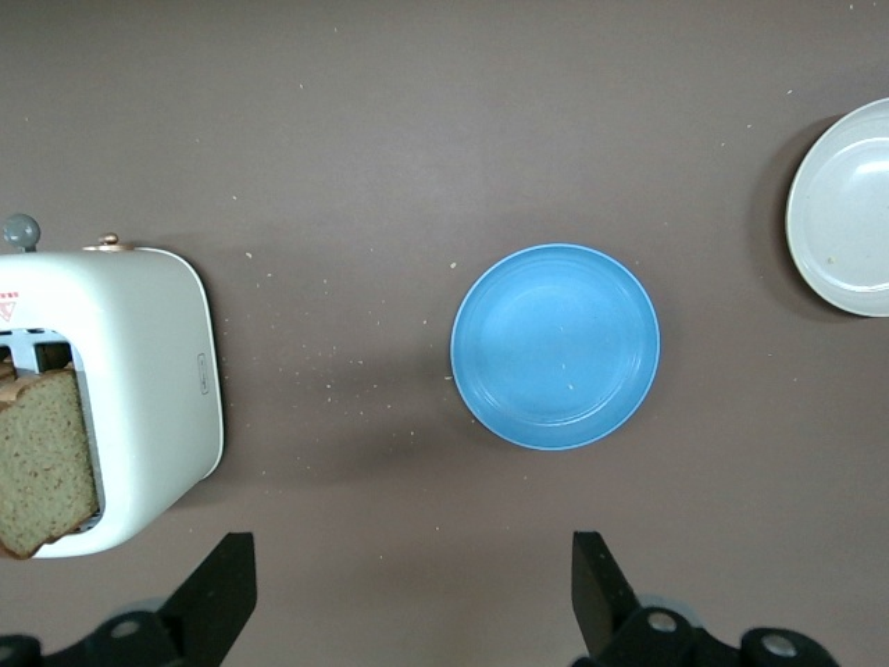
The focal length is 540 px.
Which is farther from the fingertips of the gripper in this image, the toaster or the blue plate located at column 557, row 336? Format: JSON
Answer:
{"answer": "blue plate"}
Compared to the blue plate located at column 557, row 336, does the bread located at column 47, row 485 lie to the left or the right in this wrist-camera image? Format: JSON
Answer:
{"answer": "left"}
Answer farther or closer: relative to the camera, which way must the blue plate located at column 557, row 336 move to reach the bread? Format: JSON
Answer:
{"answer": "closer"}
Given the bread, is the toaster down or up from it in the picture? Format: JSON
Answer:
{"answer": "up"}
